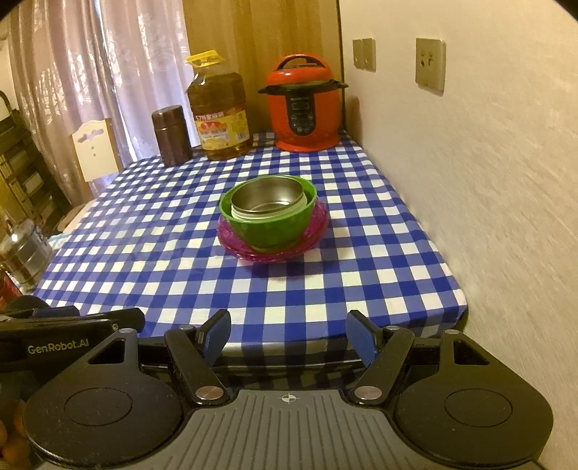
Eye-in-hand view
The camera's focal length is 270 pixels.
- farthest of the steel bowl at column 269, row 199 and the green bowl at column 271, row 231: the steel bowl
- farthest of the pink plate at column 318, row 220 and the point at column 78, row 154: the point at column 78, row 154
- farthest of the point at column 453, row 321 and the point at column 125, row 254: the point at column 125, row 254
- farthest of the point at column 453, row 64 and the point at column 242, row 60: the point at column 242, row 60
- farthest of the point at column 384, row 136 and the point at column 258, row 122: the point at column 258, row 122
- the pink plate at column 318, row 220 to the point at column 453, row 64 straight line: 0.32 metres
